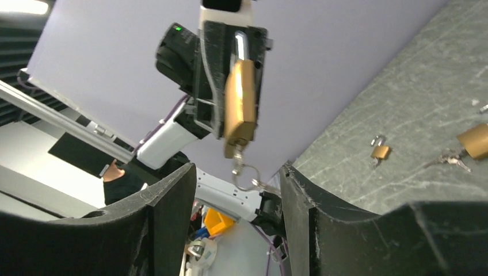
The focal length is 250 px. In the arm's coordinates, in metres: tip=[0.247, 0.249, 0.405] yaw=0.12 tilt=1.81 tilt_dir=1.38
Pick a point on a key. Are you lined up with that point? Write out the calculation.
Key: at (237, 153)
Going straight down, the gripper lands: below the picture
Error right in the picture ≈ -0.012 m
Error up in the picture ≈ 0.039 m
Picture right, in the arm's axes = (cos(yaw), sin(yaw)) = (cos(0.12), sin(0.12)) = (0.993, 0.120)
Picture up, in the arm's axes = (-sin(yaw), cos(yaw)) = (-0.120, 0.993)
Move = error right · picture right + error up · picture up = -0.012 · (0.993, 0.120) + 0.039 · (-0.120, 0.993) = (-0.017, 0.037) m
Target = tip + move = (0.247, 0.249) + (-0.017, 0.037) = (0.230, 0.286) m
Distance to move = √((-0.017)² + 0.037²) = 0.041 m
Lined up (within 0.02 m)? 0.041 ≥ 0.02, so no
